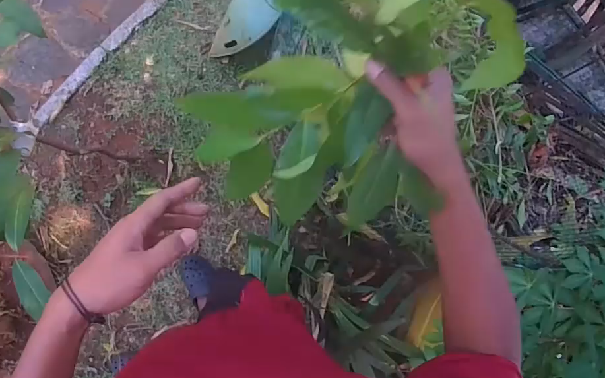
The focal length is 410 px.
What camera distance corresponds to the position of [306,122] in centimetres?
47.7

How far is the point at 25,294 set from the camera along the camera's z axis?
43.1cm

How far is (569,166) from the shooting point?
203.4 cm

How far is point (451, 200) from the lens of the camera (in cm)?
38.2

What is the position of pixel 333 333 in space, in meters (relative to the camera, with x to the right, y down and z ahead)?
(0.134, 0.526, 1.430)

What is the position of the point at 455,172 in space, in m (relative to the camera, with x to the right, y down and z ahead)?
(0.151, -0.014, 0.376)

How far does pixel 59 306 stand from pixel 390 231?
116.2 centimetres

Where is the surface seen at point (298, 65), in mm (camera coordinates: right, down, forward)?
(-1, -157, 505)

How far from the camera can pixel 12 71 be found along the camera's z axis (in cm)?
139.8

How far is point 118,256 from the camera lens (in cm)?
31.7

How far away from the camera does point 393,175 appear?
0.44 meters

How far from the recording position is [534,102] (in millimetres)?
2013

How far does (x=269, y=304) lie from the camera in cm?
60.4
